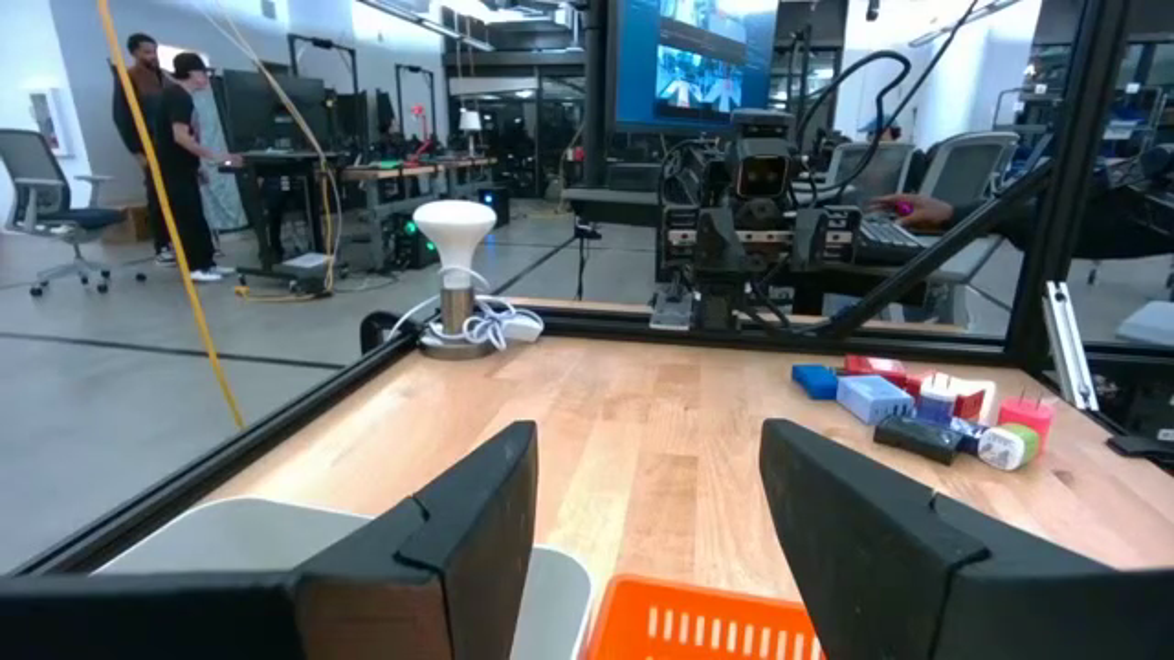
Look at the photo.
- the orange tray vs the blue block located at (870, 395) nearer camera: the orange tray
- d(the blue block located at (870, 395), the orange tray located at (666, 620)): 37.0 cm
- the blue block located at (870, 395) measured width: 6.6 cm
